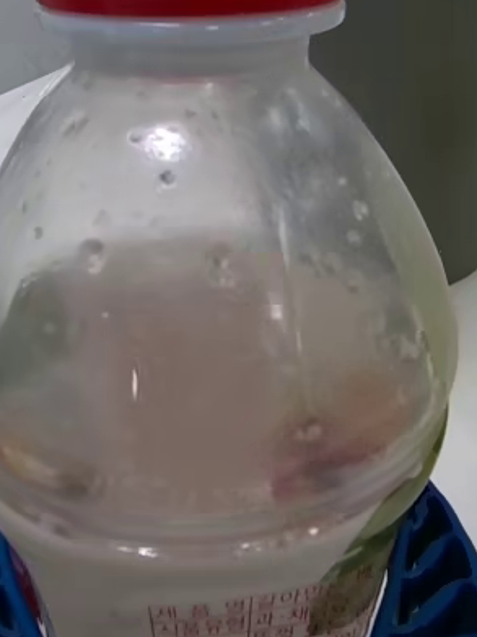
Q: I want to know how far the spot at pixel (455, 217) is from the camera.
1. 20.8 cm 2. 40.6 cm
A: 2
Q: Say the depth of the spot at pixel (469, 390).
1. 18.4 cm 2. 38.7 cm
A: 2
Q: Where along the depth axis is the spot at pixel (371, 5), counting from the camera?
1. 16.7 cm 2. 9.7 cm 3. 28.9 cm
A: 3
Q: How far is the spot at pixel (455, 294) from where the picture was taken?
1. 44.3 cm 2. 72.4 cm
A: 1
